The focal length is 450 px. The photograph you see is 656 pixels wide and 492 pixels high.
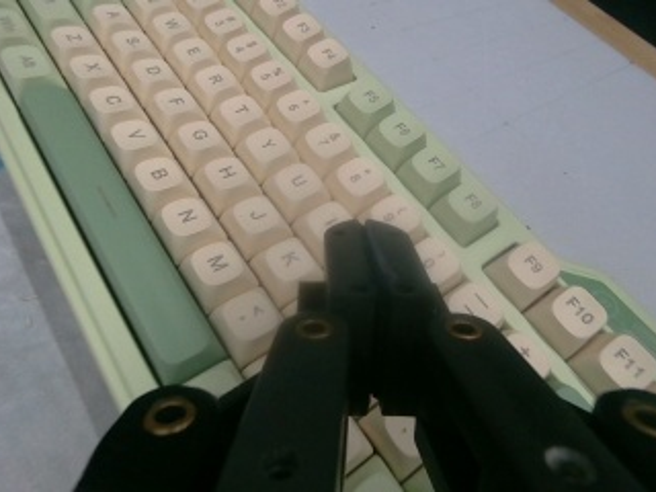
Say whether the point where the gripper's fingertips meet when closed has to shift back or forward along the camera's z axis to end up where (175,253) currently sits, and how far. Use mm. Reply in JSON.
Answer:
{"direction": "forward", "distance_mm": 19}

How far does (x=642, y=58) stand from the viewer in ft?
1.137

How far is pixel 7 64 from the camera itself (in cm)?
15.4

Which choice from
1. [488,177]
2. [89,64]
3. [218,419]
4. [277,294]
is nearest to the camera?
[218,419]

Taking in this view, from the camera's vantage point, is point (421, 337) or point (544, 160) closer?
point (421, 337)

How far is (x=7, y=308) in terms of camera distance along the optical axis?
13.7 cm

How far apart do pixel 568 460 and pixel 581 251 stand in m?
0.179

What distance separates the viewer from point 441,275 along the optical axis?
0.136 m

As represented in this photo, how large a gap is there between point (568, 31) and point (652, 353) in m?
0.273

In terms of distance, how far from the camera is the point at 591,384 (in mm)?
130

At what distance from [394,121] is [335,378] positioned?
0.123m

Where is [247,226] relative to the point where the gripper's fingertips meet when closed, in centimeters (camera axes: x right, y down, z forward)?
(-3.3, -1.5, 2.4)

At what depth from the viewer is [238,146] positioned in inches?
6.17

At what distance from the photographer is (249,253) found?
0.444 feet

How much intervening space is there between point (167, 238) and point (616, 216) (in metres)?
0.213

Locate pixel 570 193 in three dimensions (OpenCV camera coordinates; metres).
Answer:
(0.122, -0.026, 0.224)

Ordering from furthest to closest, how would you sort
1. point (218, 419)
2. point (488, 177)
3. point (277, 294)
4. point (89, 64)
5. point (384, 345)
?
1. point (488, 177)
2. point (89, 64)
3. point (277, 294)
4. point (384, 345)
5. point (218, 419)

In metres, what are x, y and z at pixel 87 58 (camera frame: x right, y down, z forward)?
(-0.089, -0.069, 0.162)

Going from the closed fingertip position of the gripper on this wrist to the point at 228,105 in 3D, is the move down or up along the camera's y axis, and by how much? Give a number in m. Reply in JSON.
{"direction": "up", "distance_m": 0.060}

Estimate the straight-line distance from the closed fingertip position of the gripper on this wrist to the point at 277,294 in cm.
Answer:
2.9

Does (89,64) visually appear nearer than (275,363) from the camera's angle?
No

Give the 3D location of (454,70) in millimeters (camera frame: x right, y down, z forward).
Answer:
(75, -104, 263)

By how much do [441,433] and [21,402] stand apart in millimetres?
119

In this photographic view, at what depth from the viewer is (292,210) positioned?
0.145 metres

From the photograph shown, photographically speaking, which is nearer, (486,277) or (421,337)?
(421,337)

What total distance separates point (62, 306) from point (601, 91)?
320mm

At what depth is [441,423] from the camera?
0.233ft
